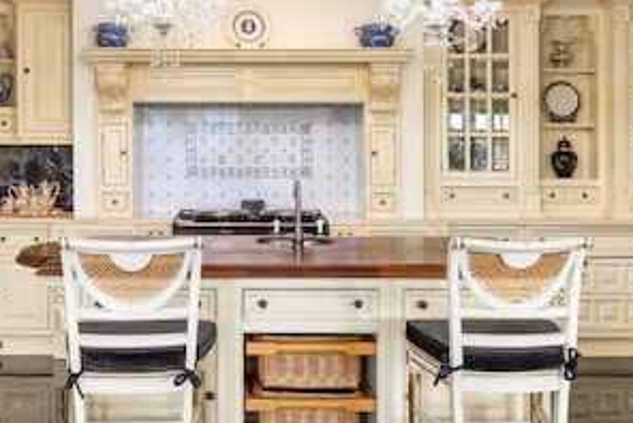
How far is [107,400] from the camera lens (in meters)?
3.23

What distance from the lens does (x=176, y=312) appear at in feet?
8.97

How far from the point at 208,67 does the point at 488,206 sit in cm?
209

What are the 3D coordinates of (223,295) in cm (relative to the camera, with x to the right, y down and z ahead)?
(-35, 31, 327)

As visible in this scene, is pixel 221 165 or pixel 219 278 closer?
pixel 219 278

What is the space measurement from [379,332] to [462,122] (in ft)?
9.90

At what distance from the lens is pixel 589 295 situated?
19.1 feet

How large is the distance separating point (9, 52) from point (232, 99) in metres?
1.69

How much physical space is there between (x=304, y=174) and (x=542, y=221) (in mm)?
1601

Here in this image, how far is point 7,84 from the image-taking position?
597 centimetres

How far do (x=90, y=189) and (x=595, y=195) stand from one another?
3411mm

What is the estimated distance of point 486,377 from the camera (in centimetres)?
286

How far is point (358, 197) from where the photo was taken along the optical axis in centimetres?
621

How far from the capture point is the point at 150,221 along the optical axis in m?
5.52

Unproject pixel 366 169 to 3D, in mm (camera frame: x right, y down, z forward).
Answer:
(322, -279, 5830)

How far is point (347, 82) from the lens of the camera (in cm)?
577

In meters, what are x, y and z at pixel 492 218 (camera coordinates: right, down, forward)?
(1.12, 0.04, 5.77)

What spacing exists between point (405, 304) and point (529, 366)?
2.02ft

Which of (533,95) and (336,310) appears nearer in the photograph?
(336,310)

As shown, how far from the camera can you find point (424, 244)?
3.78 metres
